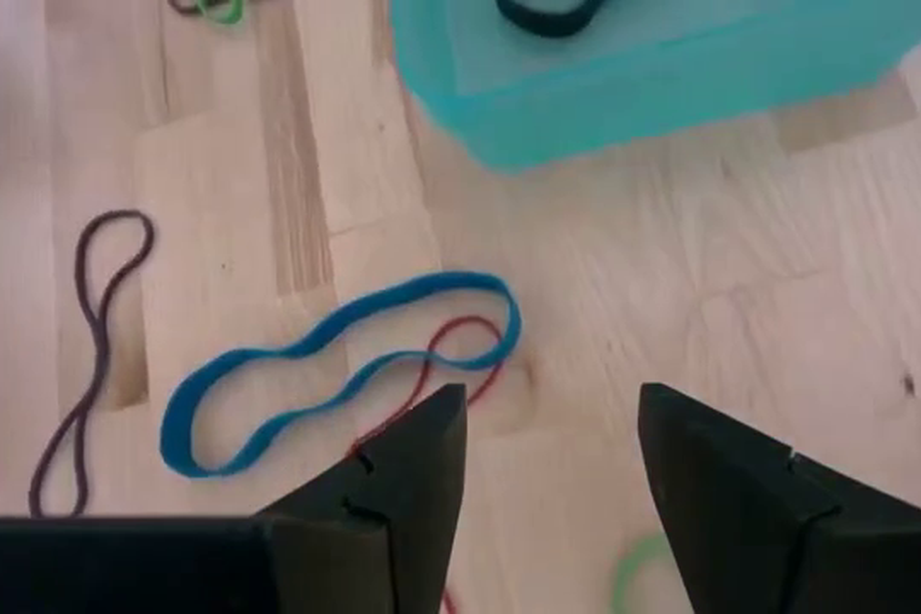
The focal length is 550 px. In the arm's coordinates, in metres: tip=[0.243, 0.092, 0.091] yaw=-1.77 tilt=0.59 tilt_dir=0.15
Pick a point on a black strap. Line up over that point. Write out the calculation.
Black strap: pixel (550, 24)
Spot straight below the gripper: (587, 411)
Error right in the picture ≈ -0.010 m
Error up in the picture ≈ 0.156 m
Picture right, in the arm's axes = (cos(yaw), sin(yaw)) = (cos(-1.77), sin(-1.77)) = (-0.198, -0.980)
Picture up, in the arm's axes = (-sin(yaw), cos(yaw)) = (0.980, -0.198)
Move = error right × picture right + error up × picture up = -0.010 × (-0.198, -0.980) + 0.156 × (0.980, -0.198) = (0.155, -0.021) m
New position = tip + move = (0.243, 0.092) + (0.155, -0.021) = (0.398, 0.071) m
Length of the move = √(0.155² + (-0.021)²) = 0.156 m
Lined up before moving (within 0.02 m)? 0.156 ≥ 0.02, so no
